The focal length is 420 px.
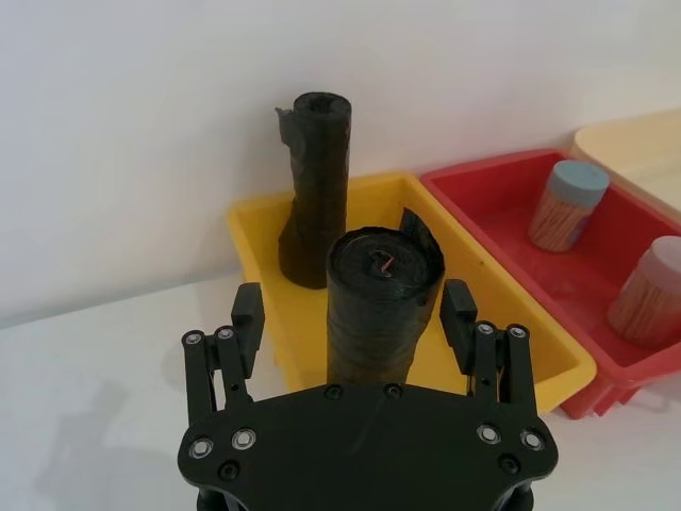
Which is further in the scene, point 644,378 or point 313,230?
point 313,230

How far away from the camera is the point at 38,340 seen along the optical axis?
326 millimetres

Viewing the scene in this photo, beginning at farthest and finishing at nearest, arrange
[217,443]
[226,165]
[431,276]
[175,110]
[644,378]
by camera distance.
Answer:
[226,165] → [175,110] → [644,378] → [431,276] → [217,443]

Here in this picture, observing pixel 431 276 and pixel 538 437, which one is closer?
pixel 538 437

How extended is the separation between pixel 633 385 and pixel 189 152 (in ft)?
1.113

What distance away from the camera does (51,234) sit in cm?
31.9

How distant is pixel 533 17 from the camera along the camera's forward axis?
13.93 inches

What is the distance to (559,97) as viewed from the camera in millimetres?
428

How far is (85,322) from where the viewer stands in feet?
1.134

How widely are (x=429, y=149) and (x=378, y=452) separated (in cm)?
34.6

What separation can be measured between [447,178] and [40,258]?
1.189 ft

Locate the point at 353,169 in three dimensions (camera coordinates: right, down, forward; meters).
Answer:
(0.013, -0.081, 0.390)

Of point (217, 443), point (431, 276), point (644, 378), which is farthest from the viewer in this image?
point (644, 378)

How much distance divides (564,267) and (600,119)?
0.194 meters

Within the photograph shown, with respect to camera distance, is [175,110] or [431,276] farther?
[175,110]

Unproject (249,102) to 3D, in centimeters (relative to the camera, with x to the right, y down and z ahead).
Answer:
(-6.7, -11.5, 31.1)

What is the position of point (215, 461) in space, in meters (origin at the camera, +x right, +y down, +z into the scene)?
(-0.030, 0.049, 0.099)

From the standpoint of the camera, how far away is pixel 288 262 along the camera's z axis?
385mm

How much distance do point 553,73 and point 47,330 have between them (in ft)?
1.668

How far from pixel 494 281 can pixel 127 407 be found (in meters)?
0.278

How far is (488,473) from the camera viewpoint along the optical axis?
96 mm

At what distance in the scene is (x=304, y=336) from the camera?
0.349 meters

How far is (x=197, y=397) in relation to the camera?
13.1 centimetres
